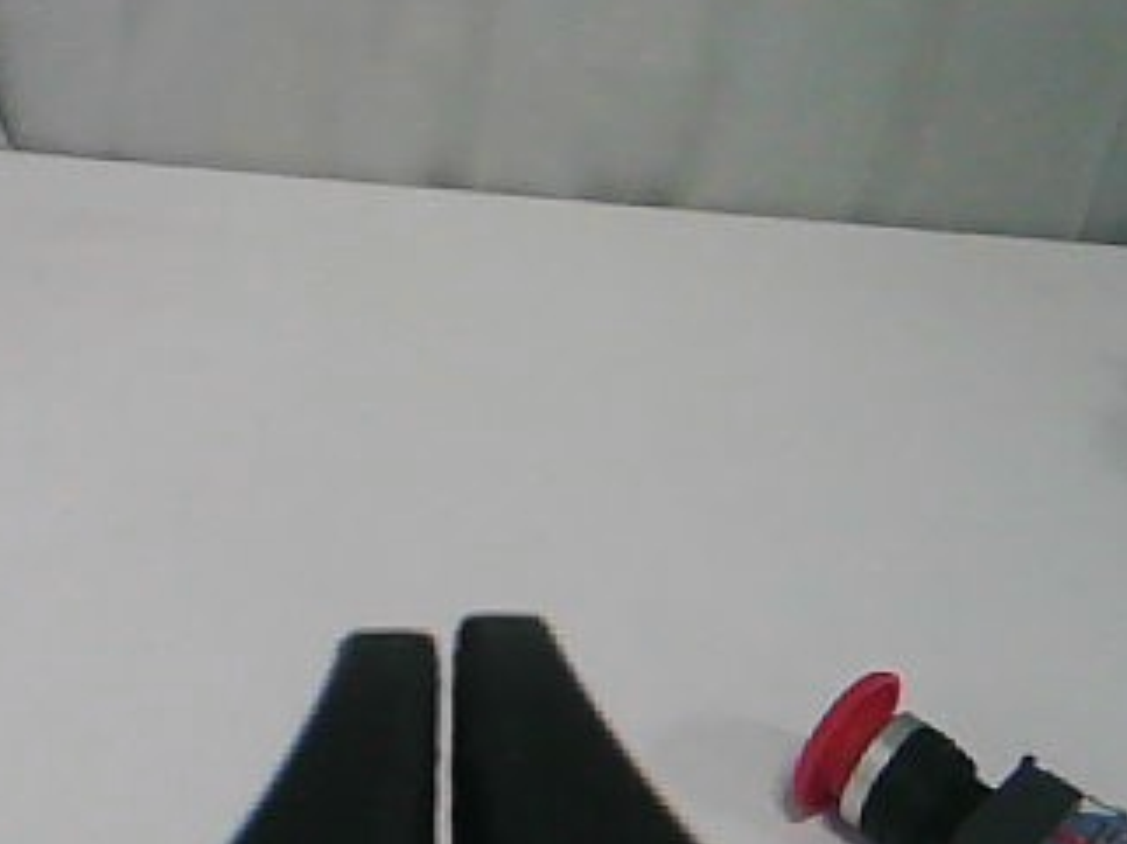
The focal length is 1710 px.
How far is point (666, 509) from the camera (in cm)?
50.8
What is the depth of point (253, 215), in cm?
64.4
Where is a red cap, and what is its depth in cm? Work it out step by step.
Position in the image: (859, 716)
Endpoints: (798, 809), (885, 673)
Apparent size = √((885 − 798)² + (809 − 673)²) = 161 px
Actual size ≈ 3.6 cm
Distance from the camera = focal length × actual size ÷ apparent size = 1710 × 3.6 ÷ 161 = 38.2 cm
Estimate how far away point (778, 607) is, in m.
0.47
